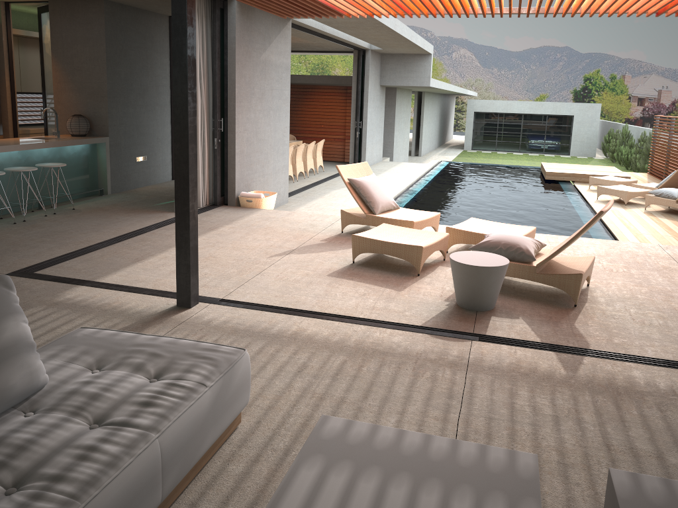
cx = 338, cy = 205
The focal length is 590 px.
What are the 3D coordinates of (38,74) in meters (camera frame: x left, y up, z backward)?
(5.43, 2.36, -10.56)

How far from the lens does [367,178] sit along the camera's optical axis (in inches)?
286

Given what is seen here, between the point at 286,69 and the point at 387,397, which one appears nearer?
the point at 387,397

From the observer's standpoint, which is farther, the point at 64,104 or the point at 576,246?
the point at 64,104

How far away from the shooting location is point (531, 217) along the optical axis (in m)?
10.2

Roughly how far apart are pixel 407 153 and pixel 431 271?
17968 mm

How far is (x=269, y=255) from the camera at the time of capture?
608cm

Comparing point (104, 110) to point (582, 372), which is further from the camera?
point (104, 110)

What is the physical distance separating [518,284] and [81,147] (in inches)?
262

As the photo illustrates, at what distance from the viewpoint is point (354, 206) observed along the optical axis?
35.1ft

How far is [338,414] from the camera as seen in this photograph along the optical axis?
304 centimetres

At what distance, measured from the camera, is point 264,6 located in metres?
7.68

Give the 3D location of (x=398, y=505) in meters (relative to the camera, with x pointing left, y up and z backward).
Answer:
(-0.20, -1.03, -2.01)

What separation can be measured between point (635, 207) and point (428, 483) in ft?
36.0

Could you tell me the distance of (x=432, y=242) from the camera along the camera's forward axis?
5.71 meters

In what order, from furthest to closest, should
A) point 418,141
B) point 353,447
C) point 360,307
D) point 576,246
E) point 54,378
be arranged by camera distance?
point 418,141 → point 576,246 → point 360,307 → point 54,378 → point 353,447

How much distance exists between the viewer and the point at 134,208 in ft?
26.8

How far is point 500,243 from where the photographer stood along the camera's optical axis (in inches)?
204

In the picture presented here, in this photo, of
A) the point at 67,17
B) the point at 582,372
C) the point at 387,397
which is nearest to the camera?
the point at 387,397

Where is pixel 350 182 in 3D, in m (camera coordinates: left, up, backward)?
(-0.14, 0.28, -7.09)

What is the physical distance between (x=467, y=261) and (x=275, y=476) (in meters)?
2.58

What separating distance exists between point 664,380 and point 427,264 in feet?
8.81

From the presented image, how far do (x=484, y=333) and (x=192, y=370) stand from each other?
92.8 inches
